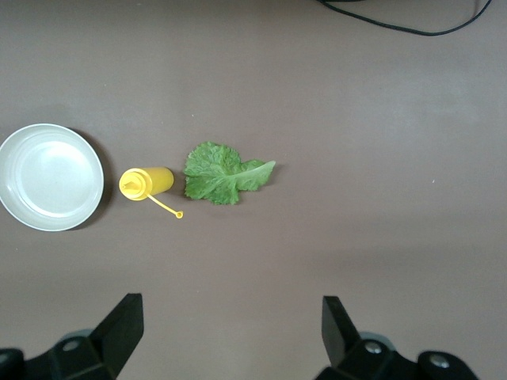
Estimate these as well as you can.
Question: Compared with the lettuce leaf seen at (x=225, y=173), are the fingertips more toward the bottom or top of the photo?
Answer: Bottom

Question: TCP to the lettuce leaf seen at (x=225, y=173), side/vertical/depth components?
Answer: Left 4.1 cm / up 4.5 cm / forward 40.8 cm

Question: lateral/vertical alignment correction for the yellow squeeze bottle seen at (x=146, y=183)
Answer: Left 14.4 cm / up 3.9 cm

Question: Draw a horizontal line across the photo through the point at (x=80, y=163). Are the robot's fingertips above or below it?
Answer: Below

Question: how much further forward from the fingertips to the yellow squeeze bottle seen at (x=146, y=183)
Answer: About 28.8 cm

